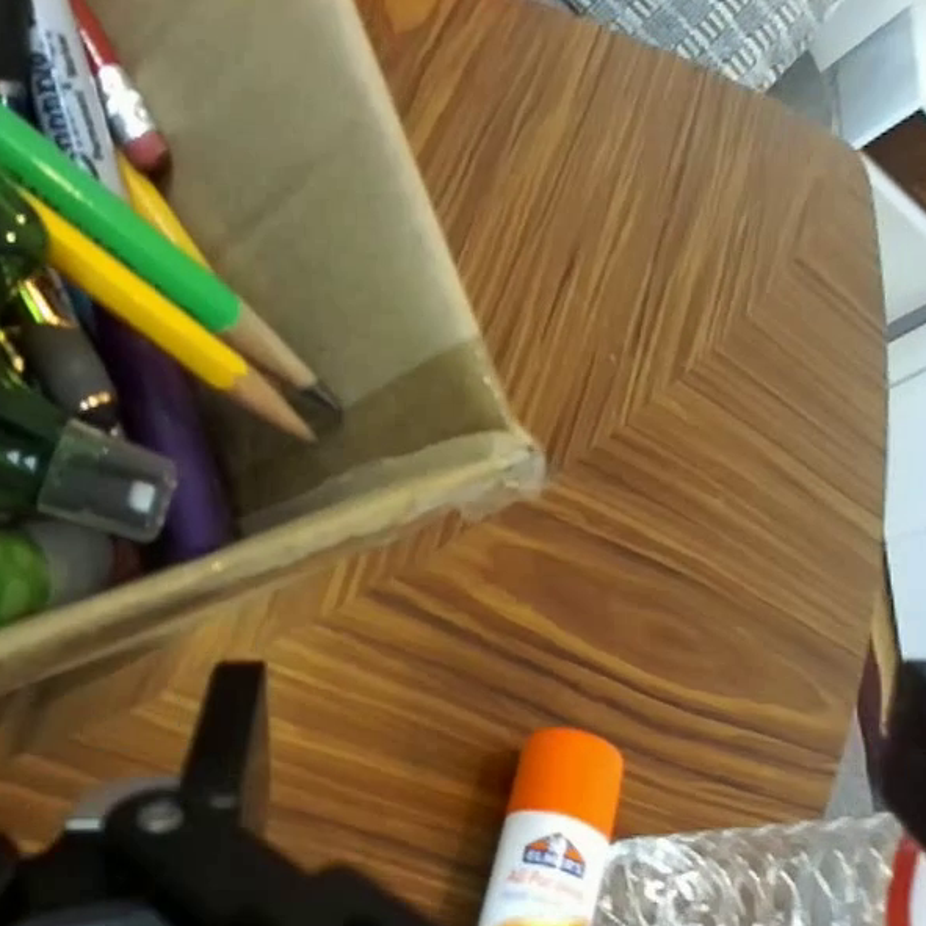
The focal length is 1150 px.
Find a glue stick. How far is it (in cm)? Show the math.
Location: (561, 793)
Edges: (500, 837), (605, 864)
Apparent span = sqrt((605 - 500)**2 + (864 - 837)**2) = 108 px
Physical span ~ 2.5 cm
Distance from the camera = focal length * physical span / apparent span = 1150 * 2.5 / 108 = 26.6 cm
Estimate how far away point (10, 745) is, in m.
0.222
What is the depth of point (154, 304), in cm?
17.9
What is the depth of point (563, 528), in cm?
34.8
